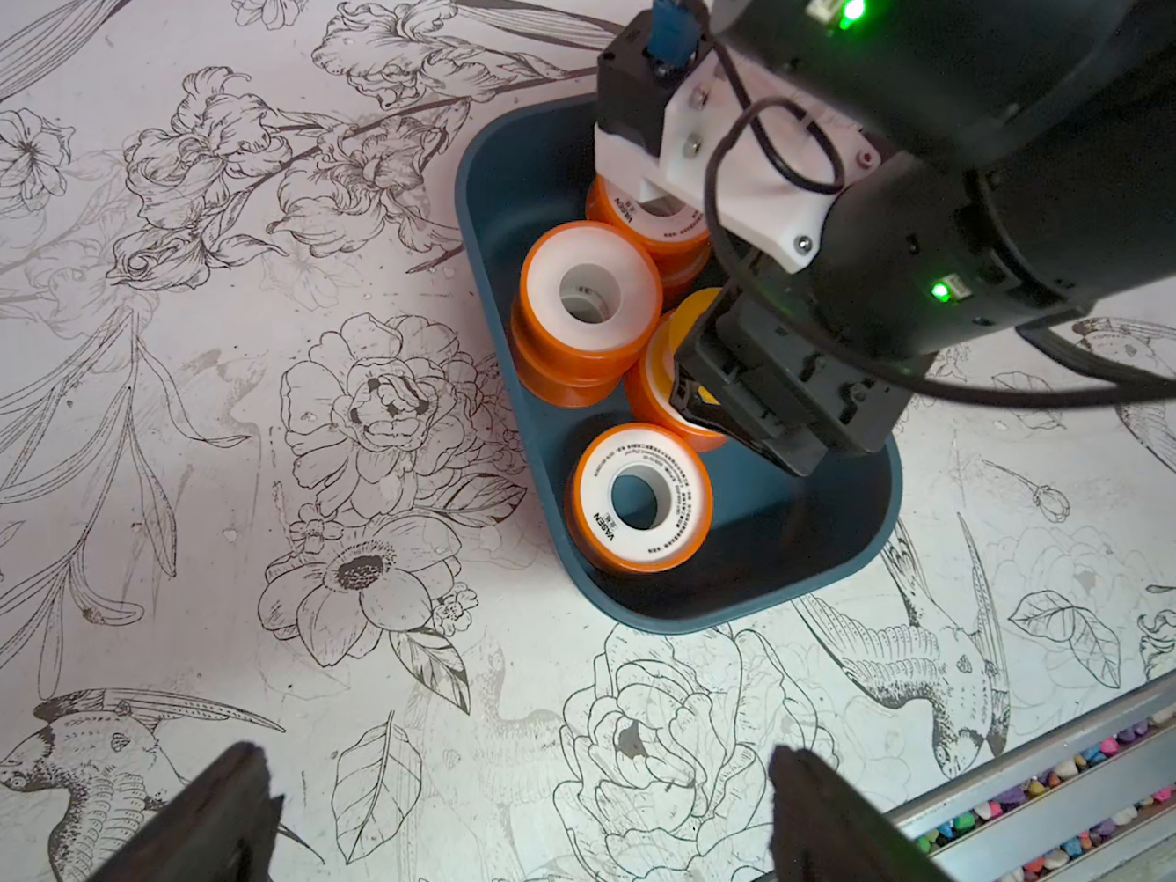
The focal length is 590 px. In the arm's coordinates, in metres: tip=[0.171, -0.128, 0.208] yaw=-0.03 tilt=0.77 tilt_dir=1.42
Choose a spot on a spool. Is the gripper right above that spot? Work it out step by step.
Spool: pixel (638, 449)
Where the gripper would land: (475, 685)
Error right in the picture ≈ 0.077 m
Error up in the picture ≈ 0.105 m
Picture right, in the arm's axes = (cos(yaw), sin(yaw)) = (cos(-0.03), sin(-0.03)) = (1.000, -0.030)
Picture up, in the arm's axes = (-sin(yaw), cos(yaw)) = (0.030, 1.000)
Move = error right · picture right + error up · picture up = 0.077 · (1.000, -0.030) + 0.105 · (0.030, 1.000) = (0.080, 0.103) m
Target = tip + move = (0.171, -0.128) + (0.080, 0.103) = (0.251, -0.025) m
Length of the move = √(0.080² + 0.103²) = 0.130 m
Lined up (within 0.02 m)? 0.130 ≥ 0.02, so no
